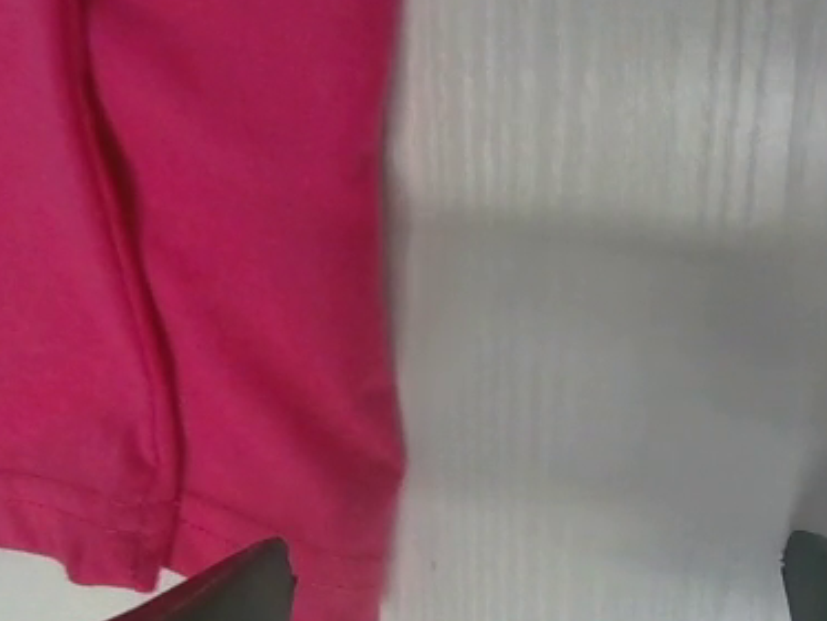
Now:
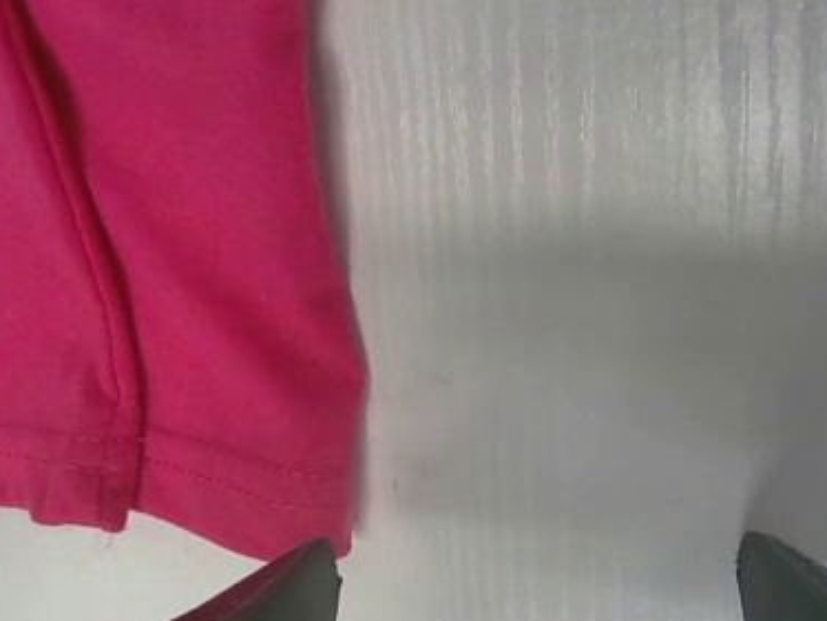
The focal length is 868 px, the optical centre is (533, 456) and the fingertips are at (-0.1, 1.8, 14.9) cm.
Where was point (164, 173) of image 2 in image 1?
[223, 264]
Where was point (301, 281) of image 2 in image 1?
[351, 377]
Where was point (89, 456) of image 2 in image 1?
[126, 520]
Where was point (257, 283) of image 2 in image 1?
[307, 373]
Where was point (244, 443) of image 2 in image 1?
[281, 519]
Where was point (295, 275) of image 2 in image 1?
[345, 370]
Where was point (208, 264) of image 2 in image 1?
[259, 349]
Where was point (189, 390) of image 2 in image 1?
[228, 462]
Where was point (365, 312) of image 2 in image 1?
[408, 396]
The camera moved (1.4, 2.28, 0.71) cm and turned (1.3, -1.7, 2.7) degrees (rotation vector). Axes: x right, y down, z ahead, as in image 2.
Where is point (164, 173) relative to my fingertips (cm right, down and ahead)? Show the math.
Match in image 1: (223, 264)
Lens distortion: small
Without the rotation = (223, 264) rotated by (-1.3, 1.7, -2.7) degrees = (245, 300)
Shift in y = 300 - 173 = 127 px
Pixels from centre = 300 - 456 = -156 px
Depth = (focal length * move down - pixels from centre * move ahead) / shift = (868 * 2.28 - (-156) * 0.71) / 127 = (1979.04 - (-110.76)) / 127 = 2089.8 / 127 = 16.5 cm
Right of the camera = (x - centre x) * depth / focal length = (164 - 533) * 16.5 / 868 = -7.0 cm
Down from the camera = (y - centre y) * depth / focal length = (173 - 456) * 16.5 / 868 = -5.4 cm
Offset = (right, down, depth) - fingertips = (-7.0, -5.4, 16.5) - (-0.1, 1.8, 14.9) = (-6.9, -7.2, 1.6) cm
If I closed now, would that point be between the fingertips? no
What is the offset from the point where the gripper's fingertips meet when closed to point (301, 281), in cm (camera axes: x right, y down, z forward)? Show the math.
Match in image 1: (351, 377)
Lens distortion: small
Without the rotation = (351, 377) rotated by (-1.3, 1.7, -2.7) degrees = (375, 405)
Shift in y = 405 - 281 = 124 px
Pixels from centre = 405 - 456 = -51 px
Depth = (focal length * move down - pixels from centre * move ahead) / shift = (868 * 2.28 - (-51) * 0.71) / 124 = (1979.04 - (-36.21)) / 124 = 2015.25 / 124 = 16.3 cm
Right of the camera = (x - centre x) * depth / focal length = (301 - 533) * 16.3 / 868 = -4.4 cm
Down from the camera = (y - centre y) * depth / focal length = (281 - 456) * 16.3 / 868 = -3.3 cm
Offset = (right, down, depth) - fingertips = (-4.4, -3.3, 16.3) - (-0.1, 1.8, 14.9) = (-4.3, -5.1, 1.4) cm
If I closed now, would that point be between the fingertips? no
